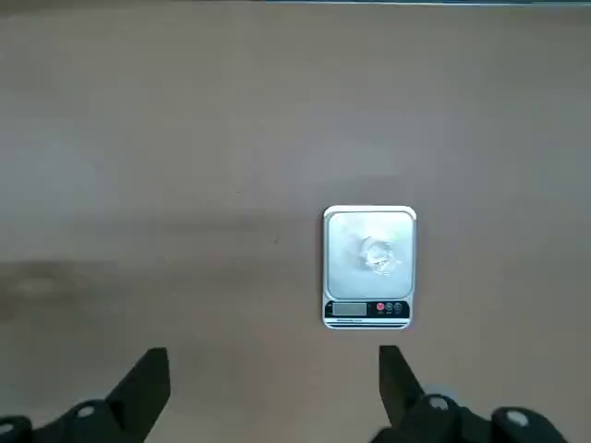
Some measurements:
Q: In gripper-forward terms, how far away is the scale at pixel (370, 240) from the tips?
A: 40.3 cm
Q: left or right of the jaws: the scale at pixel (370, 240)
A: right
